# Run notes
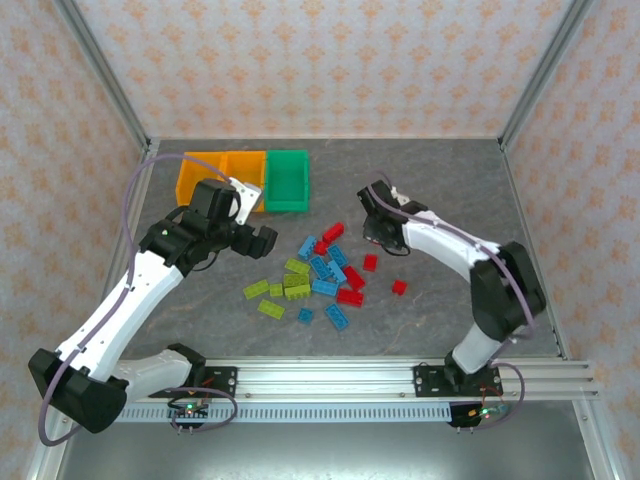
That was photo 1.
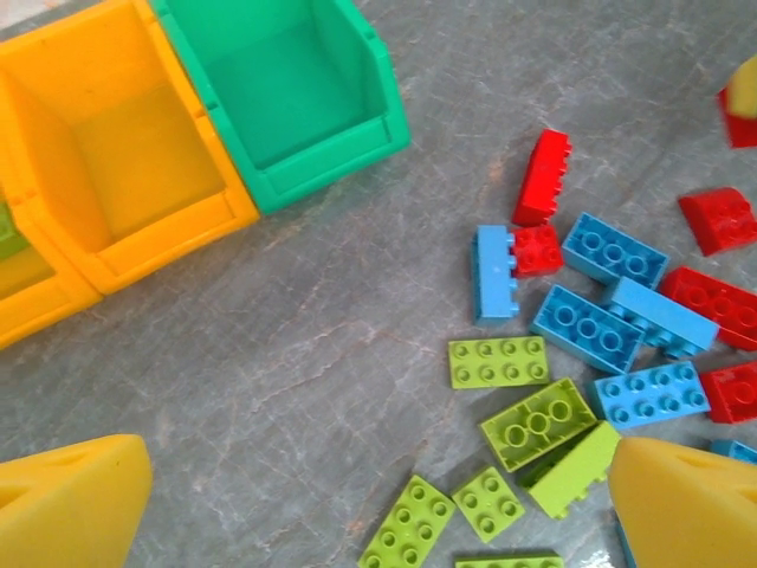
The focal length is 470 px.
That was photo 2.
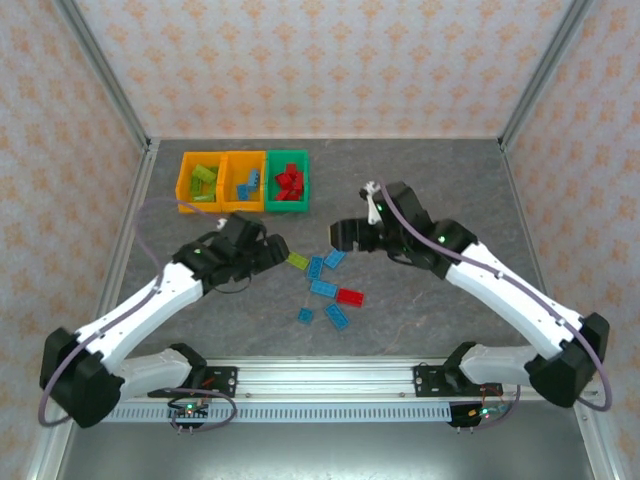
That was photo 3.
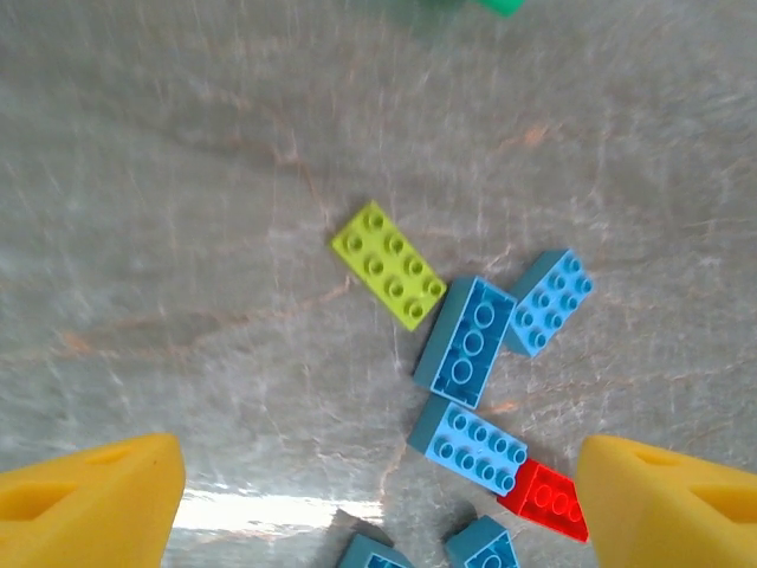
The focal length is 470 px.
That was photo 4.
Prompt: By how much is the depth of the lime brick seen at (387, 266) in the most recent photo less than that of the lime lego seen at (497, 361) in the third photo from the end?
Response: 0.072 m

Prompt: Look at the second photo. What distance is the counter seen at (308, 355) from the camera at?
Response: 0.326 m

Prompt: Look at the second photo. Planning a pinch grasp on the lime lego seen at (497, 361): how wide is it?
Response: 0.033 m

